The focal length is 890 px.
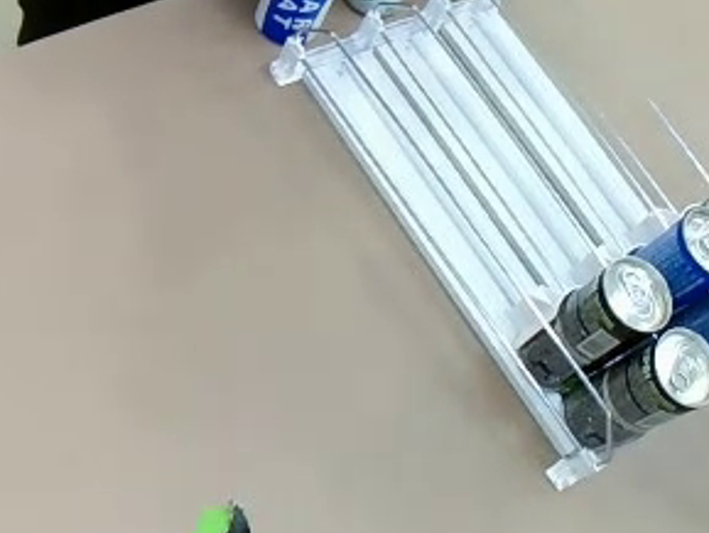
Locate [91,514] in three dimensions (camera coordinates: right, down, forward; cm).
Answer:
(-15.5, 14.4, 49.4)

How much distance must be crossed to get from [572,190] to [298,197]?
0.234 meters

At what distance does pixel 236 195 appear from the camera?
2.011 feet

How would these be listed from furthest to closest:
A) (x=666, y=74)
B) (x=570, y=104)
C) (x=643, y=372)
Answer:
1. (x=666, y=74)
2. (x=570, y=104)
3. (x=643, y=372)

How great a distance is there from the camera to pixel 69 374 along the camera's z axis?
1.717 ft

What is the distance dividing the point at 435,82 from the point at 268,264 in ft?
0.728

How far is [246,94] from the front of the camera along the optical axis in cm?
65.1

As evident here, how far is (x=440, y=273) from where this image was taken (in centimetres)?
63.5

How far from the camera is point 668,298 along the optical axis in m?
0.539

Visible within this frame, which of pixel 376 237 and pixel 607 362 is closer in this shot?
pixel 607 362

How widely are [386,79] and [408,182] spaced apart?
0.094m

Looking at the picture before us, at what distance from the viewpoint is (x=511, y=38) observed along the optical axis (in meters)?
0.759

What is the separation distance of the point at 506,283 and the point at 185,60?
11.46 inches

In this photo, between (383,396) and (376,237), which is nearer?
(383,396)

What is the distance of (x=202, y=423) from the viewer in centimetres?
53.9

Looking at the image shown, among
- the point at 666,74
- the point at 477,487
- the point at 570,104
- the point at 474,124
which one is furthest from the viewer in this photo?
the point at 666,74

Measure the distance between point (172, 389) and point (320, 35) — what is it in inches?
12.20

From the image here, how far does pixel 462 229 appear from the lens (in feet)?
2.148

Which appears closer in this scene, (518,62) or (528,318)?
(528,318)

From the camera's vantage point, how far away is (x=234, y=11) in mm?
679

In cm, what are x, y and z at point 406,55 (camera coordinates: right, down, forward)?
(4.1, -17.2, 71.1)

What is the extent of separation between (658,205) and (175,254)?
42.3cm

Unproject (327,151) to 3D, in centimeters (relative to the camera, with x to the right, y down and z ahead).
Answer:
(-2.0, -8.5, 65.3)
